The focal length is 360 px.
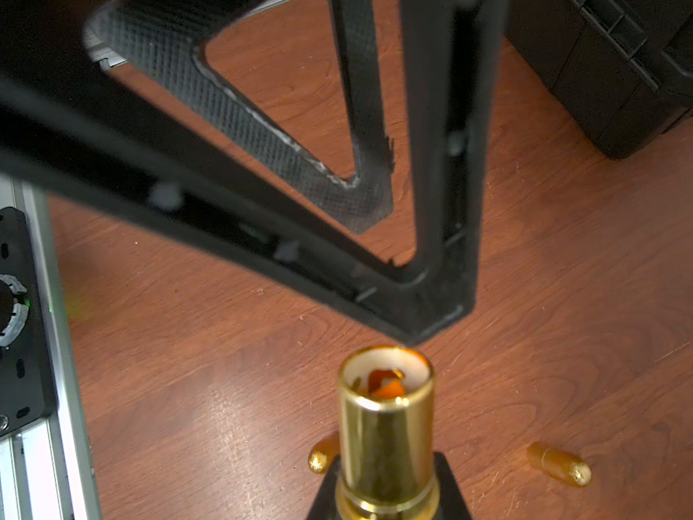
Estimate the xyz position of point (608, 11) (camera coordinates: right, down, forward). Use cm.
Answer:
(20.5, -18.0, 25.9)

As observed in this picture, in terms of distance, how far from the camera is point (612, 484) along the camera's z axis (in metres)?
0.245

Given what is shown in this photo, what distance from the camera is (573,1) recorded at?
0.278m

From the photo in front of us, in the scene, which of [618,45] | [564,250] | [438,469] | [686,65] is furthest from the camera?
[564,250]

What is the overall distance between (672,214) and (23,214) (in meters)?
0.624

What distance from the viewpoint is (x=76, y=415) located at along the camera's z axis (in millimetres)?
327

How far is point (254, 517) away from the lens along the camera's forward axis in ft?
0.918

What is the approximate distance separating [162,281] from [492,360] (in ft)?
0.993

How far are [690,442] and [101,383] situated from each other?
0.487 m

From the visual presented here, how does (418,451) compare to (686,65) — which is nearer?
(418,451)

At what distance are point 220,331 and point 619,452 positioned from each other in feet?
1.127

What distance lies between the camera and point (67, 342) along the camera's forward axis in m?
0.348

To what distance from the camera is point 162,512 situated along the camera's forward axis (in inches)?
11.47

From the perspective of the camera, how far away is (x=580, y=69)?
1.013ft

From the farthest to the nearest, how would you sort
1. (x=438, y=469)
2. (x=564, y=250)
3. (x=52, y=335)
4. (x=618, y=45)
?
(x=52, y=335) > (x=564, y=250) > (x=618, y=45) > (x=438, y=469)

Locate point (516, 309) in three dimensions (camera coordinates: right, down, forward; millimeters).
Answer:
(151, 41, 297)

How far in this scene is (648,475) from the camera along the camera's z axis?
0.242 meters

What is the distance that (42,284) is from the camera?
0.369m

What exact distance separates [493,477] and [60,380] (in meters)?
0.368

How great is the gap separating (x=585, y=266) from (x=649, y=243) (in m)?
0.067

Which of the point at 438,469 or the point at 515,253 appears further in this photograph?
the point at 515,253

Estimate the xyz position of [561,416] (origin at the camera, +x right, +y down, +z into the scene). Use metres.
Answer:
(0.176, 0.119, 0.265)

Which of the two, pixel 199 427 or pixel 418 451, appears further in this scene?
pixel 199 427
